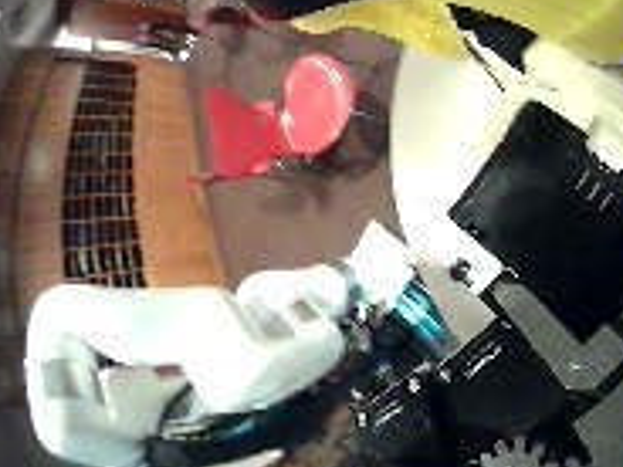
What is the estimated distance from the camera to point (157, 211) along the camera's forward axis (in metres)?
2.279

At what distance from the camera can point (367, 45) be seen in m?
1.180

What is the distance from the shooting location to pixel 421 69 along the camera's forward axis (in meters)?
0.377

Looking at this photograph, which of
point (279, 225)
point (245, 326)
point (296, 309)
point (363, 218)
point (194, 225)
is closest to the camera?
point (245, 326)

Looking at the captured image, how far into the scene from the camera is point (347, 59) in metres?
1.288

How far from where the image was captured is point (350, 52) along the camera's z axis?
1.264 meters

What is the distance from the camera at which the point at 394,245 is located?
532mm

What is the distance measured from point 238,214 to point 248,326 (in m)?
2.158

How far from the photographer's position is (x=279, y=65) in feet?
5.638

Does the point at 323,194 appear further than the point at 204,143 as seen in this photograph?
No

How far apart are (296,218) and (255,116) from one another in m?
0.745

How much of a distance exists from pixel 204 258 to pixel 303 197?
4.358ft

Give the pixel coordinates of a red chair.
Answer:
(289, 113)

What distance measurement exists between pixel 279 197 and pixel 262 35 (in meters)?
1.453

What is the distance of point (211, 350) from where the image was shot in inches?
8.94

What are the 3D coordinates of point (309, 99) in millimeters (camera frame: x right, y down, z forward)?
(-19, -601, 1085)

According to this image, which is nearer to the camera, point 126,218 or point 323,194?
point 323,194

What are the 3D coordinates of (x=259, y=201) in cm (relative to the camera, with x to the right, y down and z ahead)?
(-42.2, -25.3, 206.1)

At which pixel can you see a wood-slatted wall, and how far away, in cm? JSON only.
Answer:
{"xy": [120, 181], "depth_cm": 212.7}
